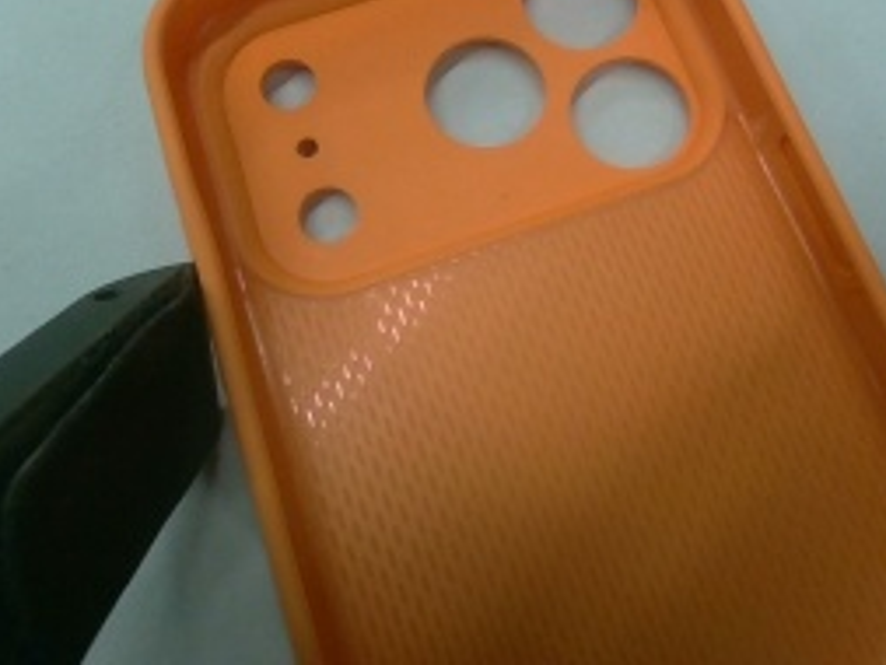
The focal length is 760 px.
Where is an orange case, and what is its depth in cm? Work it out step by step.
Pixel: (607, 453)
Edge pixels: (232, 412), (861, 245)
Size in pixels = √((861 - 232)² + (412 - 245)²) = 651 px
Physical size ≈ 7.6 cm
Distance from the camera = focal length × physical size / size in pixels = 760 × 7.6 / 651 = 8.9 cm
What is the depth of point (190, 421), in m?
0.081
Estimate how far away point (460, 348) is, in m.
0.096
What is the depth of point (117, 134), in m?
0.108
